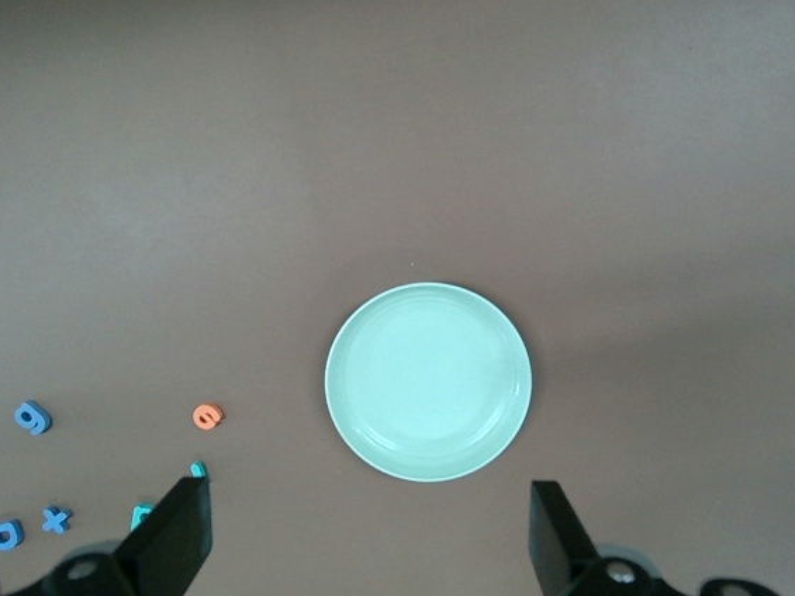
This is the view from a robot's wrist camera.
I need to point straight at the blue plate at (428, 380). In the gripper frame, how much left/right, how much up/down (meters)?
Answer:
0.031 meters right / 0.069 meters down
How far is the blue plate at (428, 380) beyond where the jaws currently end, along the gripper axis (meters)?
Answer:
0.374 meters
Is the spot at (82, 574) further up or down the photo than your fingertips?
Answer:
down
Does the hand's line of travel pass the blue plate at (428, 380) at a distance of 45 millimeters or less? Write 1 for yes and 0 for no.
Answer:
0
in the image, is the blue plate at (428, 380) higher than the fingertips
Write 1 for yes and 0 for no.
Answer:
1
